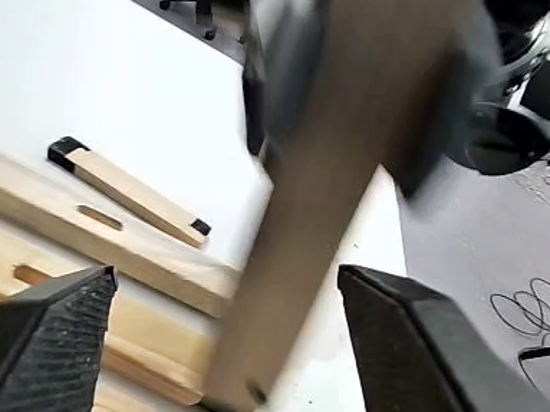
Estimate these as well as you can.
Input: Estimate depth: the point at (42, 135).
Output: about 320 millimeters
Input: Does the point at (104, 243) appear deeper in the image than the point at (127, 342)? Answer yes or no.
Output: yes
Input: Find the distance between the point at (155, 228) and the camera.
Output: about 280 millimeters
Input: Tell me: the point at (16, 346) or the point at (164, 178), which is nearer the camera?
Output: the point at (16, 346)
Input: Give me the depth of the point at (125, 234).
Output: about 257 millimeters
